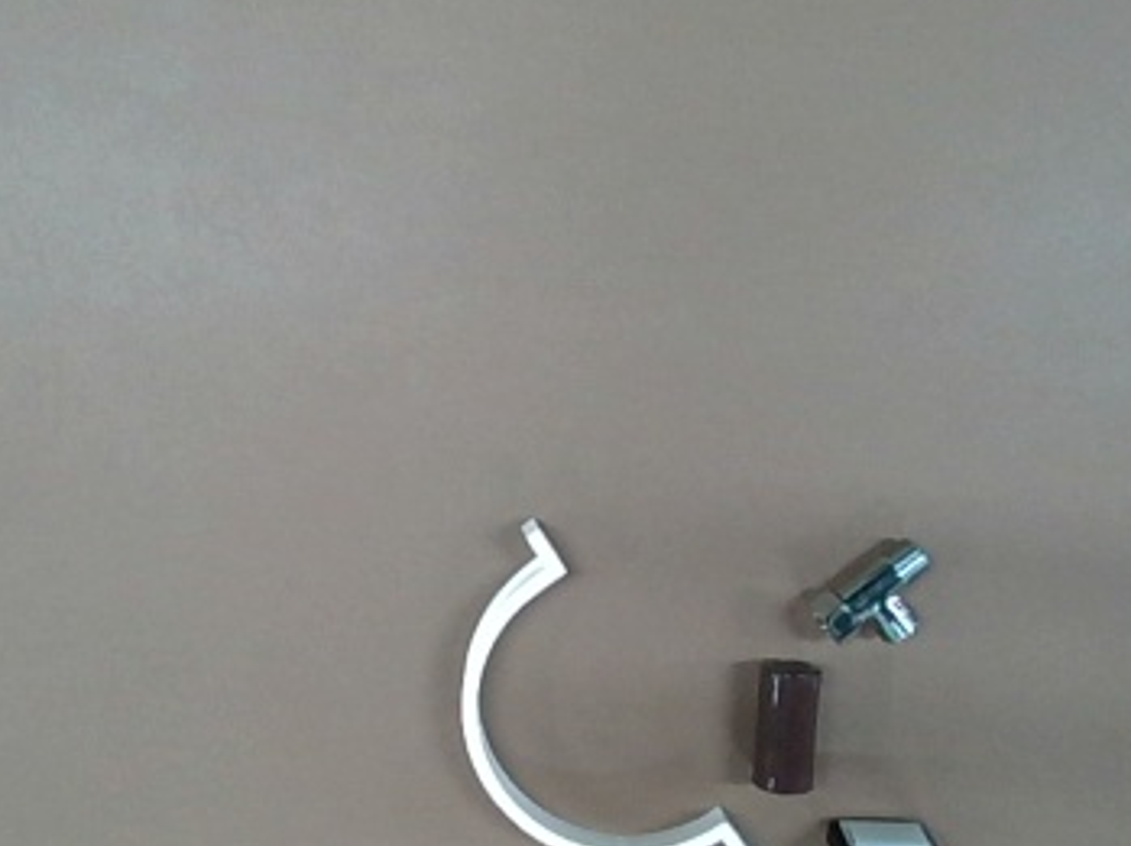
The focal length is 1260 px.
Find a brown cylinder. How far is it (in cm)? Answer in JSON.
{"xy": [792, 685], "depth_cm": 59.9}
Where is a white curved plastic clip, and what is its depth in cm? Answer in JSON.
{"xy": [704, 831], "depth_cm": 61.7}
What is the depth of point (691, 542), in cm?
61.3
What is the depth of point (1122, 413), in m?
0.603
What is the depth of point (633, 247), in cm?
58.8
